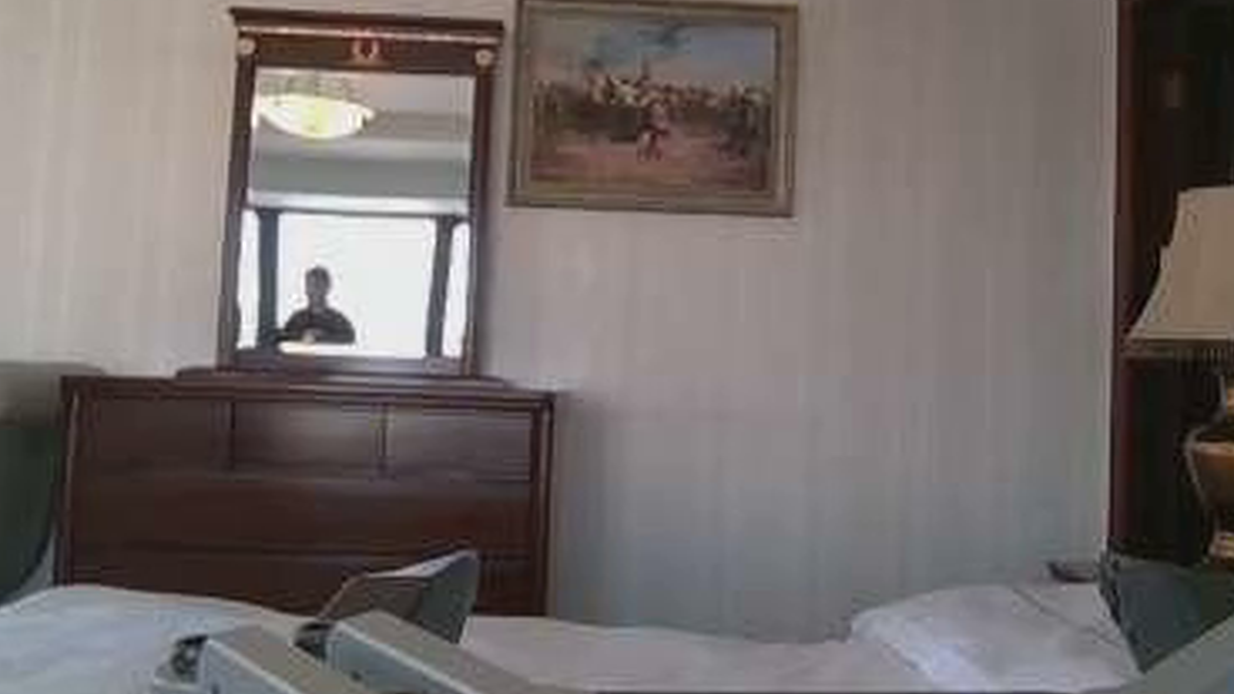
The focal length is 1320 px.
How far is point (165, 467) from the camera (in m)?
3.079
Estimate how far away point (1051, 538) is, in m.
3.695
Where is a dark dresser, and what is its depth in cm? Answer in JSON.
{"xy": [219, 484], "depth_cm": 308.6}
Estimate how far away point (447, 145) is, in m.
3.628
